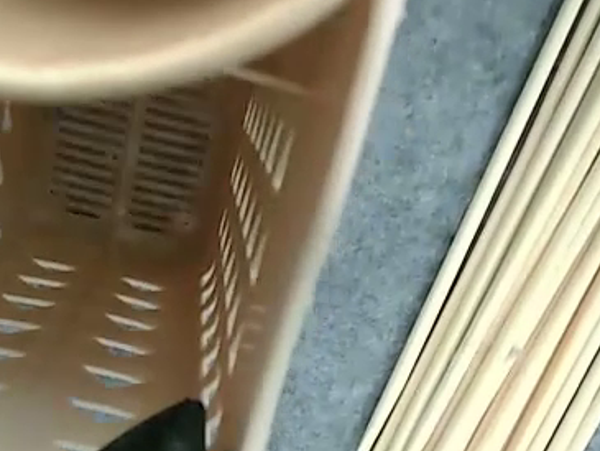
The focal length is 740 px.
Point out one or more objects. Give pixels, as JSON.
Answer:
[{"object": "basket wall", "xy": [253, 275]}]

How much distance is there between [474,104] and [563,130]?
0.030 meters

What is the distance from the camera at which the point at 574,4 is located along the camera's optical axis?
0.243 metres

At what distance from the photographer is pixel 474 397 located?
0.252m

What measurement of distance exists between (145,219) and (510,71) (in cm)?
12.9

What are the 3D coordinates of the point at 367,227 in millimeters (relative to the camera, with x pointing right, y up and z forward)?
(22, -1, 250)

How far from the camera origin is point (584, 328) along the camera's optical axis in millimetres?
260

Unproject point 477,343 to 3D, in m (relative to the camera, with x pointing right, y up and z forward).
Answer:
(0.059, -0.039, 0.248)

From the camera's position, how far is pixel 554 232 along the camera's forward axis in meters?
0.255

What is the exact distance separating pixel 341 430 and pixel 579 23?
15.4cm

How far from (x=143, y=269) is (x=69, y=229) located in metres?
0.030

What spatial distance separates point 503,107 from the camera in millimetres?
250

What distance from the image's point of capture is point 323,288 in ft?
0.823

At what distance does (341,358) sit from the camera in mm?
255

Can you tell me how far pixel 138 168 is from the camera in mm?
248
